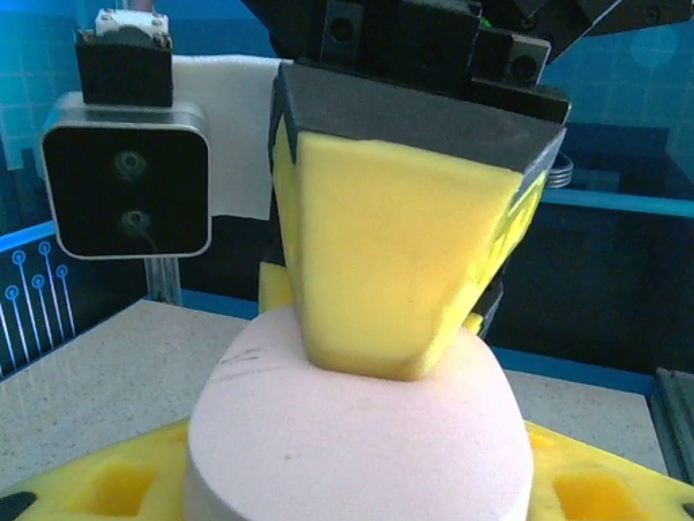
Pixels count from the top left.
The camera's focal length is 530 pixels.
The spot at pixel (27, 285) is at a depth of 64.9 cm.
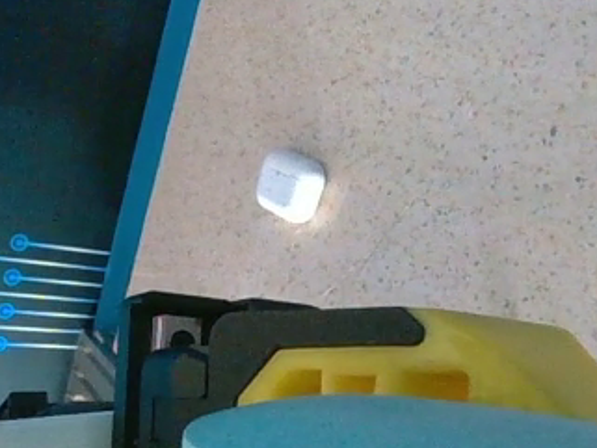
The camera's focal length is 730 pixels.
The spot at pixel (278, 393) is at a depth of 11.5 cm.
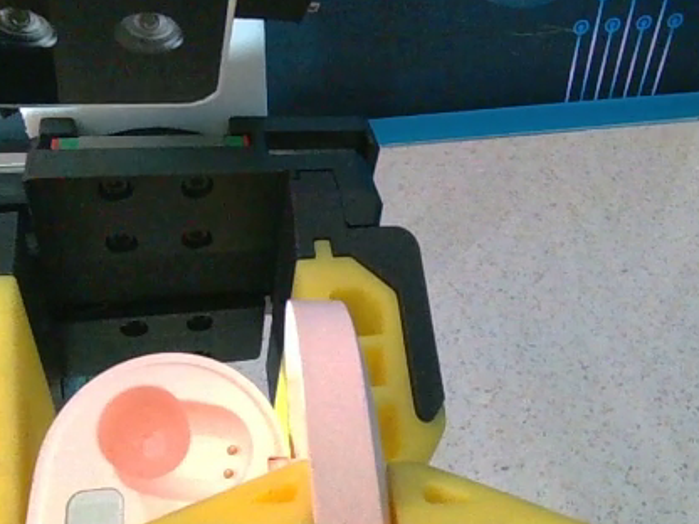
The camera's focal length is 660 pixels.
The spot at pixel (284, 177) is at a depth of 14.2 cm.
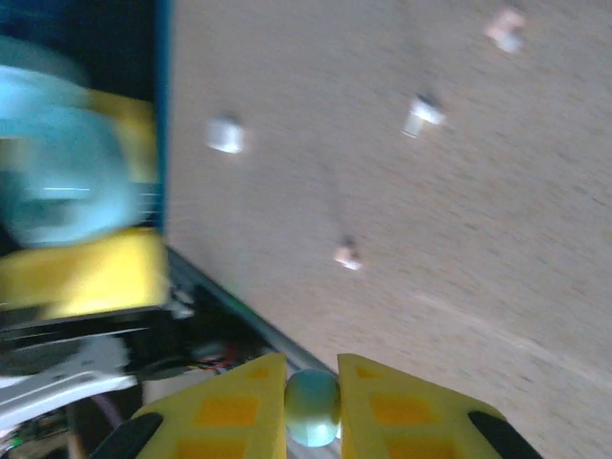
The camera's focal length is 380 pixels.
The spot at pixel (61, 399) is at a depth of 41.0 cm.
